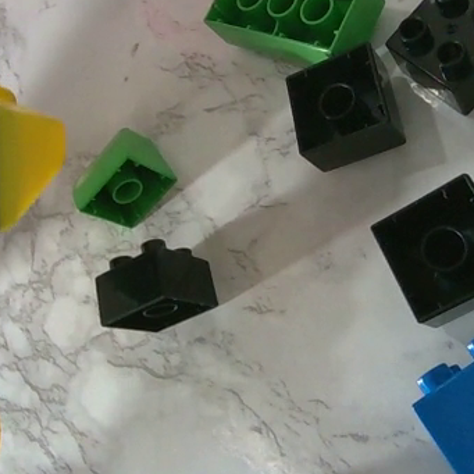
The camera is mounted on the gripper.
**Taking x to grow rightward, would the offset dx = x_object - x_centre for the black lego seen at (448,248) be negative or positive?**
Positive

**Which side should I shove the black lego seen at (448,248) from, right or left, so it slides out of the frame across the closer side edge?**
Left

